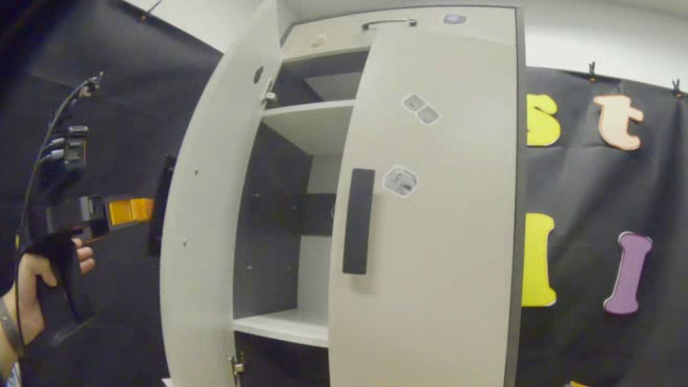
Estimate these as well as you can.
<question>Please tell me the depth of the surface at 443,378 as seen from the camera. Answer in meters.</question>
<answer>0.39 m</answer>
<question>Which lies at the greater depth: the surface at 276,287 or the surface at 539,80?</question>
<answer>the surface at 539,80</answer>
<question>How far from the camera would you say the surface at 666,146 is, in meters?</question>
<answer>0.74 m</answer>
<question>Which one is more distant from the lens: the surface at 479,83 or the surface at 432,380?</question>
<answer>the surface at 479,83</answer>
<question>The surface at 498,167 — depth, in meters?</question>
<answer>0.46 m</answer>
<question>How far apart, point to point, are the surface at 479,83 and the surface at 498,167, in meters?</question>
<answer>0.18 m</answer>
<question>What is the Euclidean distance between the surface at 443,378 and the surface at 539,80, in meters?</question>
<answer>1.18 m</answer>
